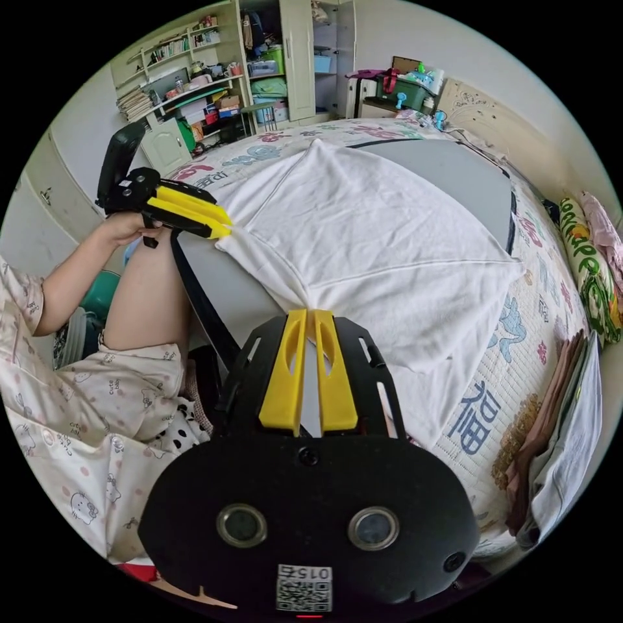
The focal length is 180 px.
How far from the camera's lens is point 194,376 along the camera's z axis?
14.99 inches

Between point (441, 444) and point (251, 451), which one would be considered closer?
point (251, 451)

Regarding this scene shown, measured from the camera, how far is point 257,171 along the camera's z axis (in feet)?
1.114

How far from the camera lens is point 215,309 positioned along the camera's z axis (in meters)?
0.215

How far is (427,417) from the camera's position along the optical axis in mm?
159

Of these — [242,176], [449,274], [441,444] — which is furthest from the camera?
[242,176]

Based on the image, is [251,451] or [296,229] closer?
[251,451]

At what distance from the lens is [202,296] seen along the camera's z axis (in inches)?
8.83

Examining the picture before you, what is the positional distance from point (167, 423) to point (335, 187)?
0.479m

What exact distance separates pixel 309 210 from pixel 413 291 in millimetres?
192

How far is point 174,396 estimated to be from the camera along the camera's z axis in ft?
0.805

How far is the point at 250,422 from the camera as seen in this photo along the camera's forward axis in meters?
0.058

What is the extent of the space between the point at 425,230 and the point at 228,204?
333 mm

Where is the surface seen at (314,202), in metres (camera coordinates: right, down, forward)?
(0.004, -0.185, 0.263)

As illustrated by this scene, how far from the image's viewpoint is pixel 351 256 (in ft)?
0.718

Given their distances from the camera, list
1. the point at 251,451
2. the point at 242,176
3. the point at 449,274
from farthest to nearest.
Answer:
the point at 242,176 > the point at 449,274 > the point at 251,451

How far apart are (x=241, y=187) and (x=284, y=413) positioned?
1.303 ft

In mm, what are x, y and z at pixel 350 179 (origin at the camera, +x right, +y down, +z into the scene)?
(71, -257, 284)

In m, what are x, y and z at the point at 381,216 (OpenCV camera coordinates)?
(0.106, -0.153, 0.244)

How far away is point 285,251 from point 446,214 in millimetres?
294

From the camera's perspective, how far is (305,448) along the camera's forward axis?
0.047 metres

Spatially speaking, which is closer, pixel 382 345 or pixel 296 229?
pixel 382 345

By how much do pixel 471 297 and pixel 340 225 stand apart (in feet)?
0.695
